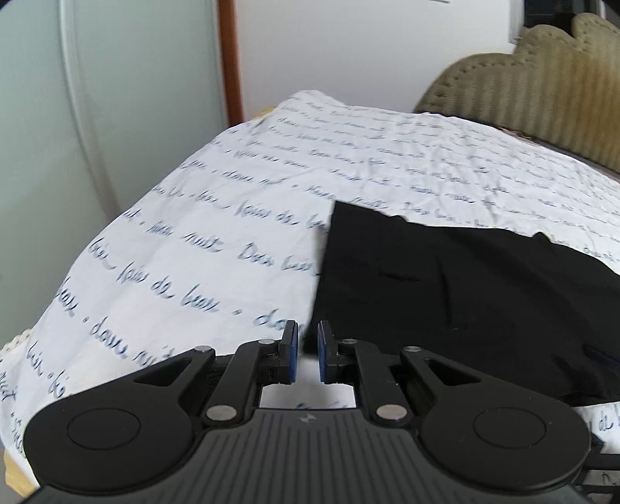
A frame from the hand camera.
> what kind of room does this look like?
a bedroom
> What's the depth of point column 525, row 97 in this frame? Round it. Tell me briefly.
0.77 meters.
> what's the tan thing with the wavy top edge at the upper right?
it's a padded headboard.
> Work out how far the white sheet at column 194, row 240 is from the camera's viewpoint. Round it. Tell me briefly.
I'd estimate 0.29 meters.
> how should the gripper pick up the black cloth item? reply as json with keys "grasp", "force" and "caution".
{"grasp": "pinch a fold or the near edge of the fabric", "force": "light but firm enough not to slip", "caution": "don't grab the white printed fabric underneath"}
